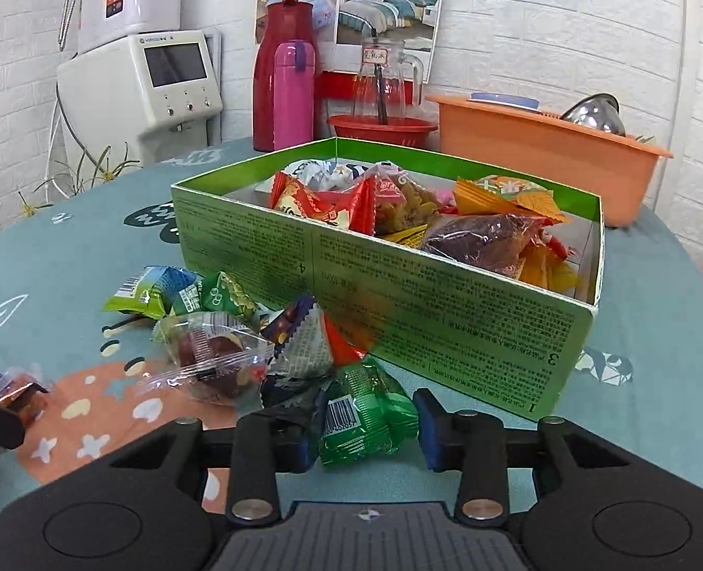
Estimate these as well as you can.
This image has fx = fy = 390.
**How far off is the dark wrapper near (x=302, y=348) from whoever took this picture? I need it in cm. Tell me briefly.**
The z-distance from the camera to the dark wrapper near (x=302, y=348) is 16.3cm.

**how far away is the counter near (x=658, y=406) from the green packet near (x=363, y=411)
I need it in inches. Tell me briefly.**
The real-world distance between the green packet near (x=363, y=411) and the counter near (x=658, y=406) is approximately 7.0in.

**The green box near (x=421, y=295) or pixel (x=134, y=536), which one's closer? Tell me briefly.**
Depth-wise, of pixel (x=134, y=536) and the green box near (x=421, y=295), the nearer is pixel (x=134, y=536).

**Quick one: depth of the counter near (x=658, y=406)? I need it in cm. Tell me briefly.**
Seen from the camera, the counter near (x=658, y=406) lies at a depth of 16.6cm.

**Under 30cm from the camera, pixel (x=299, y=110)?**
No.

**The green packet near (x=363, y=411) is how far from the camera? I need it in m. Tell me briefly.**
From the lens, the green packet near (x=363, y=411) is about 0.127m away.

